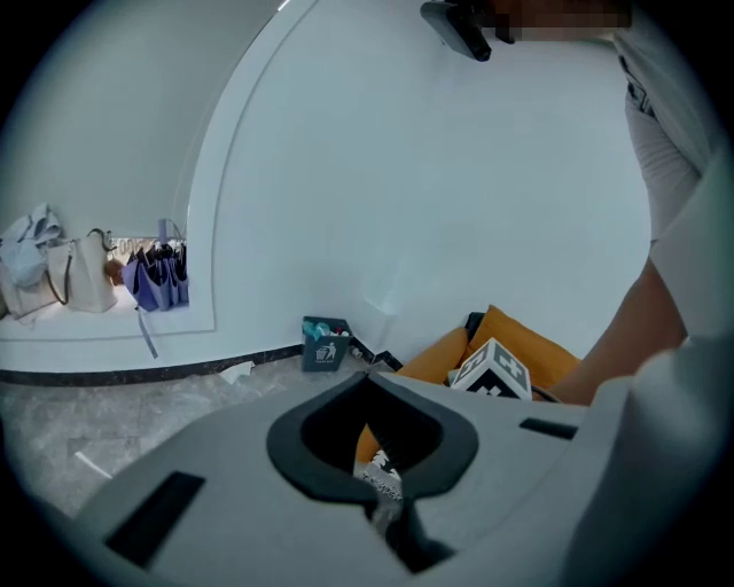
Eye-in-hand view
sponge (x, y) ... sponge not found
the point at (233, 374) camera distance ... 0.736 meters
